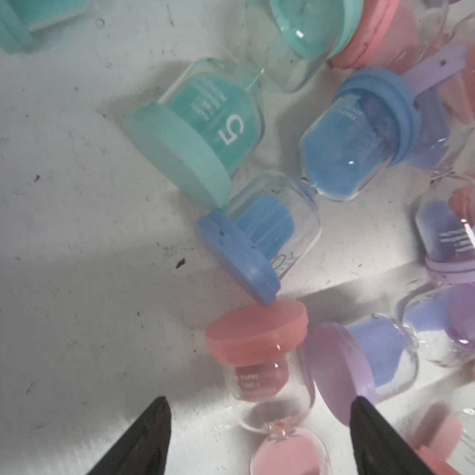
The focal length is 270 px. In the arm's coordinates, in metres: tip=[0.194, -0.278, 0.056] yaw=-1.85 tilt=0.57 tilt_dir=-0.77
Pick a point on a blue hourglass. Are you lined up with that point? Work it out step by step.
Blue hourglass: at (260, 234)
Spot straight below the gripper: (227, 376)
Error right in the image ≈ 0.010 m
Error up in the image ≈ 0.055 m
Image right, in the arm's axes = (cos(yaw), sin(yaw)) = (cos(-1.85), sin(-1.85)) = (-0.276, -0.961)
Image up, in the arm's axes = (-sin(yaw), cos(yaw)) = (0.961, -0.276)
Move = error right · image right + error up · image up = 0.010 · (-0.276, -0.961) + 0.055 · (0.961, -0.276) = (0.050, -0.025) m
Target = tip + move = (0.194, -0.278) + (0.050, -0.025) = (0.244, -0.303) m
Distance to move = √(0.050² + (-0.025)²) = 0.056 m
Lined up (within 0.02 m)? 0.056 ≥ 0.02, so no
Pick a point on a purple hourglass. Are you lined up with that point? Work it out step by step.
Purple hourglass: at (371, 358)
Spot straight below the gripper: (227, 376)
Error right in the image ≈ 0.060 m
Error up in the image ≈ 0.006 m
Image right, in the arm's axes = (cos(yaw), sin(yaw)) = (cos(-1.85), sin(-1.85)) = (-0.276, -0.961)
Image up, in the arm's axes = (-sin(yaw), cos(yaw)) = (0.961, -0.276)
Move = error right · image right + error up · image up = 0.060 · (-0.276, -0.961) + 0.006 · (0.961, -0.276) = (-0.011, -0.059) m
Target = tip + move = (0.194, -0.278) + (-0.011, -0.059) = (0.183, -0.337) m
Distance to move = √((-0.011)² + (-0.059)²) = 0.060 m
Lined up (within 0.02 m)? 0.060 ≥ 0.02, so no
